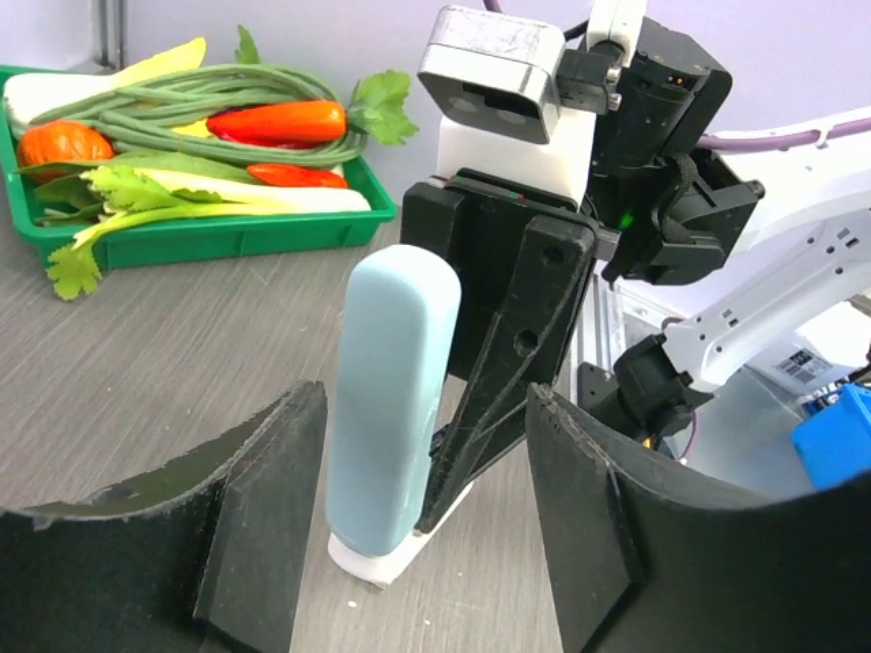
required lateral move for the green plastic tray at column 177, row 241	Left
